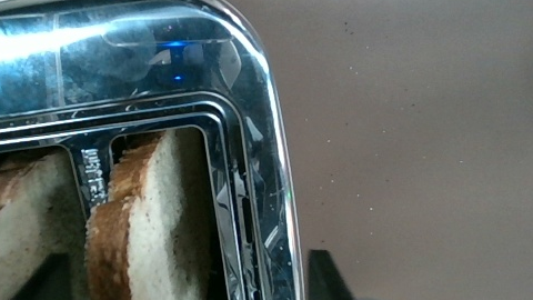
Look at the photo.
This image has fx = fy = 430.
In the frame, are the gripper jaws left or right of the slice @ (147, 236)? right
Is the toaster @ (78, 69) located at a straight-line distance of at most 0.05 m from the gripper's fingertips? no
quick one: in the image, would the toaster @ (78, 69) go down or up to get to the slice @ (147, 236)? down
